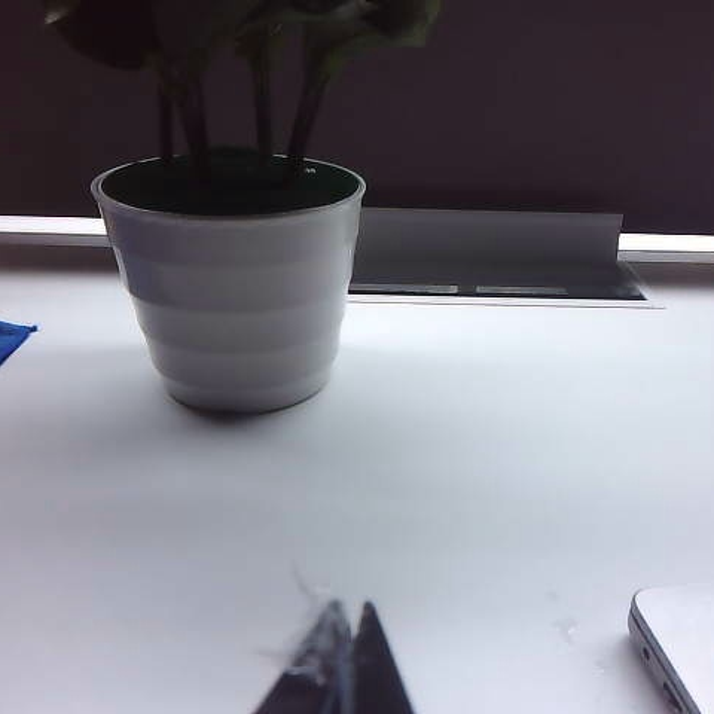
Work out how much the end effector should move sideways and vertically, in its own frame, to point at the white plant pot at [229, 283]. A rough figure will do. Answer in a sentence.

To line the gripper up with the white plant pot at [229, 283] in its own frame, it should move 10 cm left and 7 cm down.

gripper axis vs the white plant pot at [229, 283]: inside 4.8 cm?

No

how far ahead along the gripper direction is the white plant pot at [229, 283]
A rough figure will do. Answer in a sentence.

The along-axis distance from the fingertips to the white plant pot at [229, 283] works out to 28 cm.

